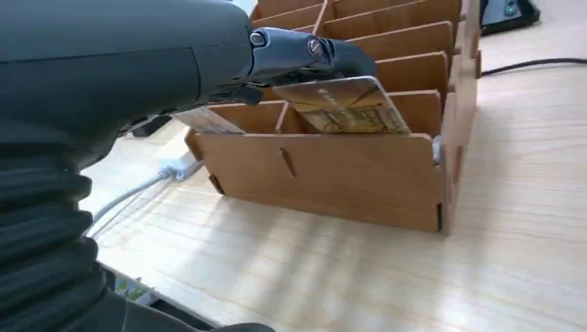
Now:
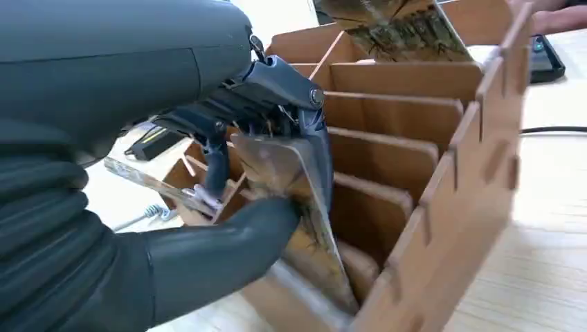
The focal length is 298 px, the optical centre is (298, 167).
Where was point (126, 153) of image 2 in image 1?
hidden
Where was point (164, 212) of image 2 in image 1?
[178, 173]
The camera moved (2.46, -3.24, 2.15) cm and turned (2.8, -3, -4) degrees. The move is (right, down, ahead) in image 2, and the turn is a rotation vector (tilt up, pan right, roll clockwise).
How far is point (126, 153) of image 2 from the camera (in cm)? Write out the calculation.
Match in image 1: hidden, so can't triangulate
Depth by eye ≈ 53.8 cm
